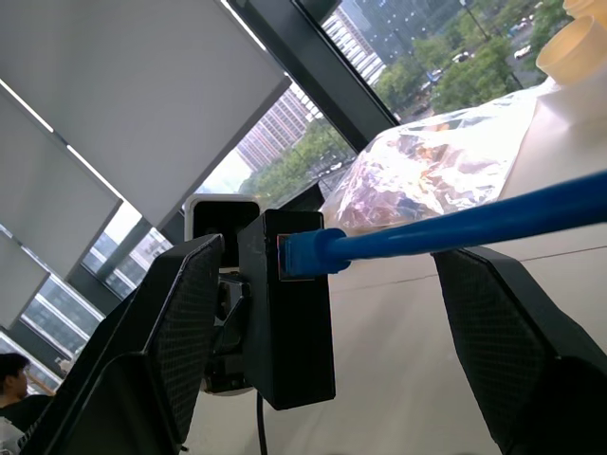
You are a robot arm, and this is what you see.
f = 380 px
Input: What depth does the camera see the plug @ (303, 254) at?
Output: 96 millimeters.
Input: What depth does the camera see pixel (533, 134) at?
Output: 381 millimeters.
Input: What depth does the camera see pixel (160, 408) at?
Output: 63 millimeters.
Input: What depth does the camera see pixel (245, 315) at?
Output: 137 millimeters.
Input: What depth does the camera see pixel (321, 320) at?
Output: 122 millimeters.
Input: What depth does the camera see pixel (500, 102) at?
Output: 459 millimeters.
